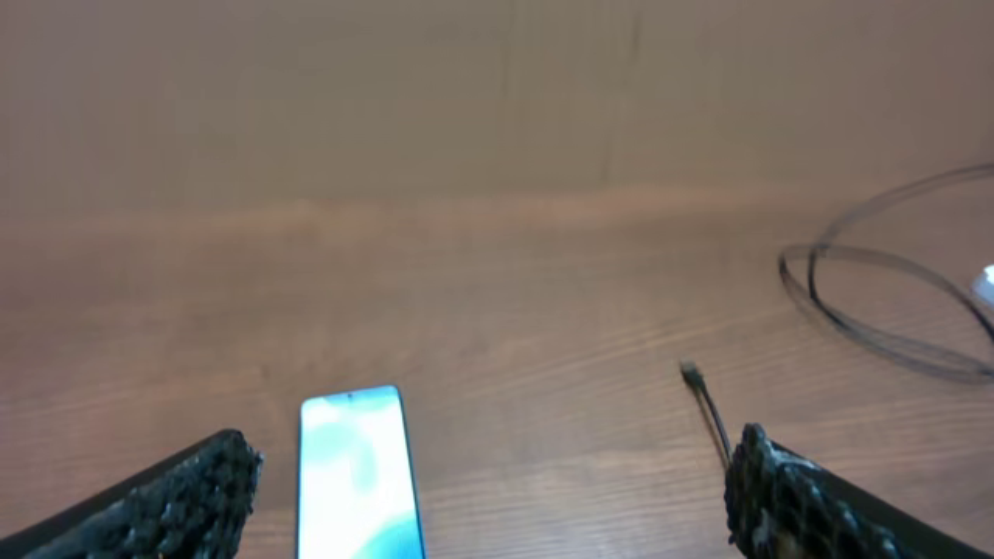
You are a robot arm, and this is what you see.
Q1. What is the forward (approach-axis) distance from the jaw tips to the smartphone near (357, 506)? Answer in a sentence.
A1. Counting only the direction the gripper points, the smartphone near (357, 506) is ahead of the jaw tips by 154 mm.

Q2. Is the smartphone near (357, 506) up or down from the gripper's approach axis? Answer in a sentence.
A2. To aim directly at the smartphone near (357, 506), the end effector must shift, in its own frame, down.

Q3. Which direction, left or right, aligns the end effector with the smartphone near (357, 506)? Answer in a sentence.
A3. To reach the smartphone near (357, 506), the hand has to go left.

